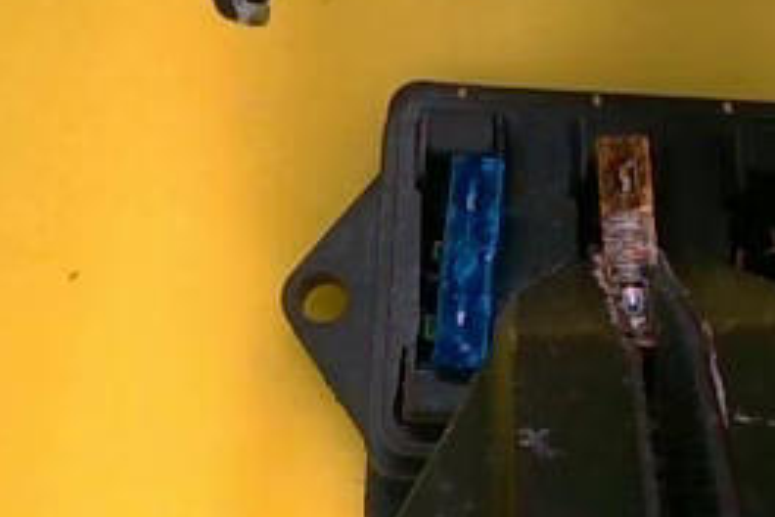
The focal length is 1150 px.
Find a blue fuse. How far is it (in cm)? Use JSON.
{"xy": [462, 259], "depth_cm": 11.8}
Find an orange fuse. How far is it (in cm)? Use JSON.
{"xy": [623, 224], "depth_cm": 10.4}
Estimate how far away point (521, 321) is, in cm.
8.1
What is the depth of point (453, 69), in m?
0.142
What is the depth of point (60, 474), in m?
0.126
